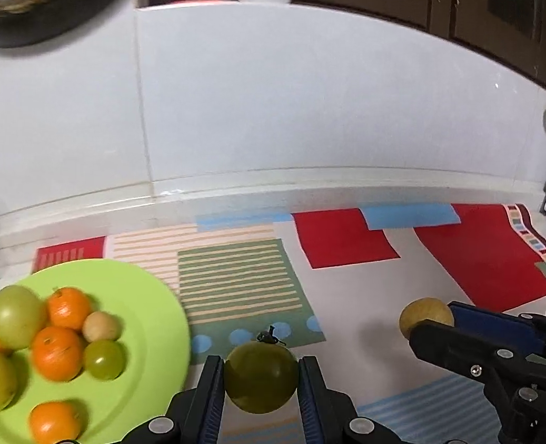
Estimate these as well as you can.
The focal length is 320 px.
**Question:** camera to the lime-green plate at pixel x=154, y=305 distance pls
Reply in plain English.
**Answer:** The camera is 9.2 in from the lime-green plate at pixel x=154, y=305.

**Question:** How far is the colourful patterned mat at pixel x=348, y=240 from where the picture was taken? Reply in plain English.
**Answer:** It's roughly 13.5 in from the lens.

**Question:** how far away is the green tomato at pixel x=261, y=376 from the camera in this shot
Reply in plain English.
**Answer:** Estimated at 4.0 in.

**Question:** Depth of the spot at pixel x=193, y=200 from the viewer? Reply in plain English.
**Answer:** About 13.3 in from the camera.

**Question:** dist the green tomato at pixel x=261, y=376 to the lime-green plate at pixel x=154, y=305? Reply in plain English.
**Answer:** 6.3 in or so.

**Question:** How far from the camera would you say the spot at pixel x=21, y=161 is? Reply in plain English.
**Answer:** 10.4 in, roughly.

